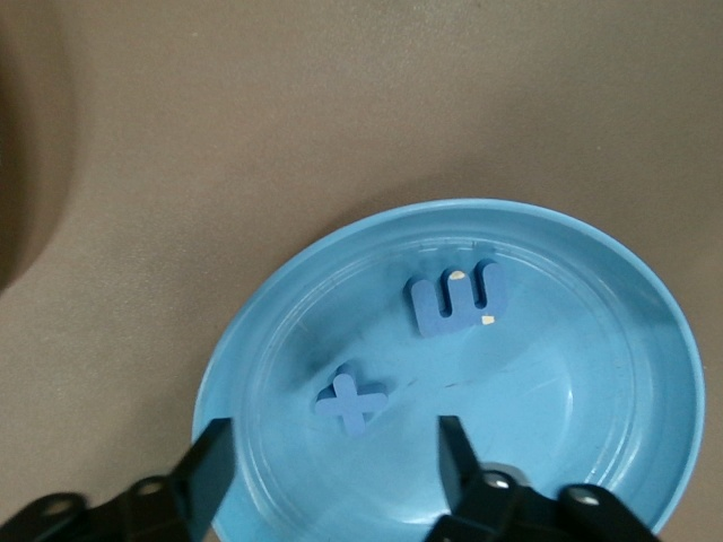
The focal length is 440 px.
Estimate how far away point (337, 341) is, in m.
0.18
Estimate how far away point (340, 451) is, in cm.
19.0
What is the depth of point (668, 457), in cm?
17.9
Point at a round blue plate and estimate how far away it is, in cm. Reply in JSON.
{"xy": [633, 339], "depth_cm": 17.6}
